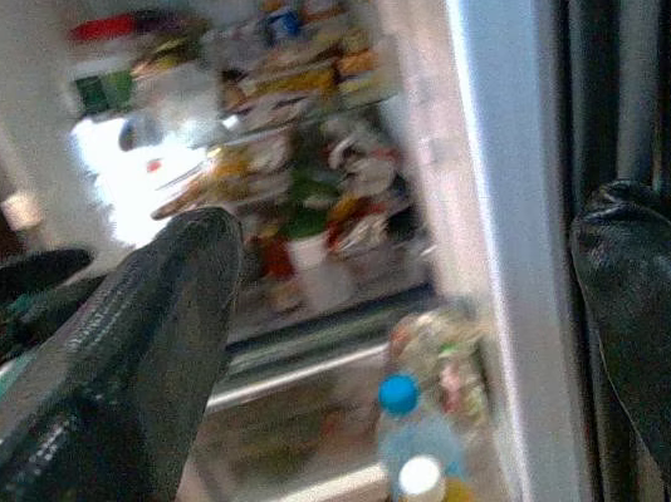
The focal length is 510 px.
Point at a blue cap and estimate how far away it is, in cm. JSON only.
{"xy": [398, 394], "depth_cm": 39.5}
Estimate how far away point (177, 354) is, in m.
0.069
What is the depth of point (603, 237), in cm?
8.8
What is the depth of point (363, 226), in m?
0.821
